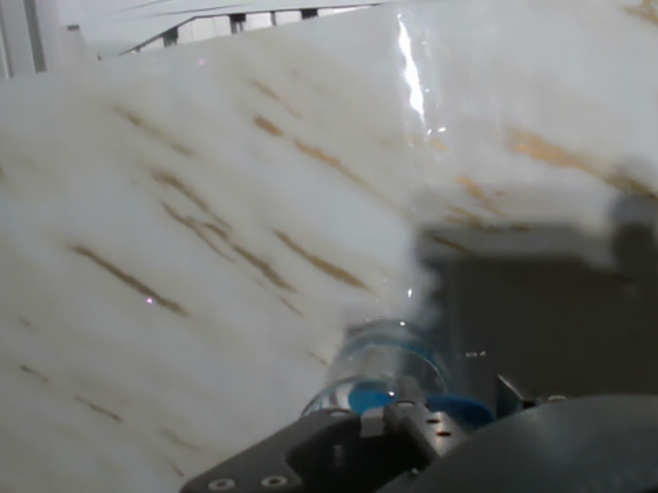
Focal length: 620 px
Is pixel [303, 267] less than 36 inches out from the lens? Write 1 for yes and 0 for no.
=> 1
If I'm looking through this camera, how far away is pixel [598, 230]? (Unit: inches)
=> 14.6
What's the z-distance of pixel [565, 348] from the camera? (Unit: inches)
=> 15.1
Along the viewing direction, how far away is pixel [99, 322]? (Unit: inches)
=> 17.0
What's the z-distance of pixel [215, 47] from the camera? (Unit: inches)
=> 15.4
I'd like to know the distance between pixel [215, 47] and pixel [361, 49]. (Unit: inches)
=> 3.6
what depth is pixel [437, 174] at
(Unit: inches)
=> 15.0
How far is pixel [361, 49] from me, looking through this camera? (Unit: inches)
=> 14.8
